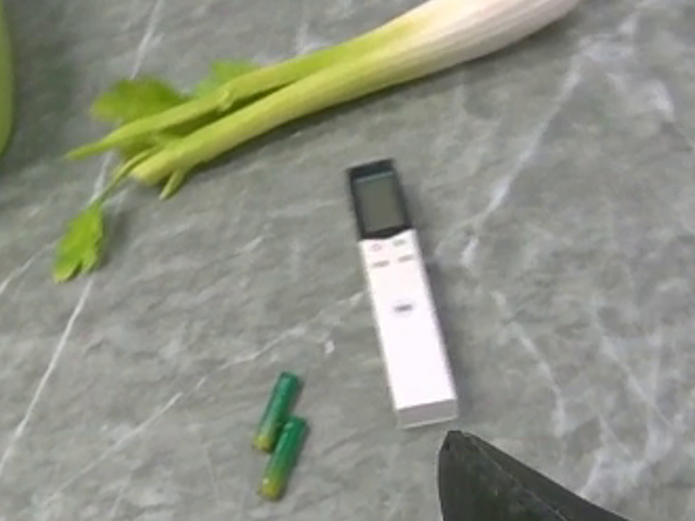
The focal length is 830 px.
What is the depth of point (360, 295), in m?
0.449
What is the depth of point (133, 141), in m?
0.513
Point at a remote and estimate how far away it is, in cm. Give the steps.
Location: (418, 374)
Edge pixels: (370, 300), (430, 287)
Span in the image = √((430 − 370)² + (300 − 287)²) = 61 px
Actual span ≈ 3.0 cm
Distance from the camera = focal length × actual span / span in the image = 830 × 3.0 / 61 = 40.8 cm
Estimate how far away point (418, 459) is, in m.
0.398
